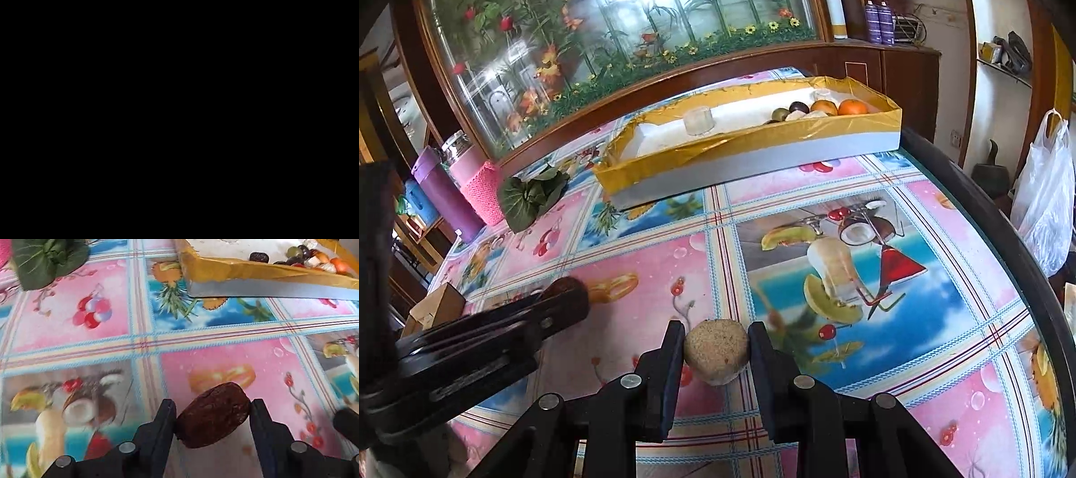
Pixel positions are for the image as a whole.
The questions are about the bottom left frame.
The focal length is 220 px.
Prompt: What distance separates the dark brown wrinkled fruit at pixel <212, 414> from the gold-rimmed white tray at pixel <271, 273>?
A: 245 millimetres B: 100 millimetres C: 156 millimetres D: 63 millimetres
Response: C

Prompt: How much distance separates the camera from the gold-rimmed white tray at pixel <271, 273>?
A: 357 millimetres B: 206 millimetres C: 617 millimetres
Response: B

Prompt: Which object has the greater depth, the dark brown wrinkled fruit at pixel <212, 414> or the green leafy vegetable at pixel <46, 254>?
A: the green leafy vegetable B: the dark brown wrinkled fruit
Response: A

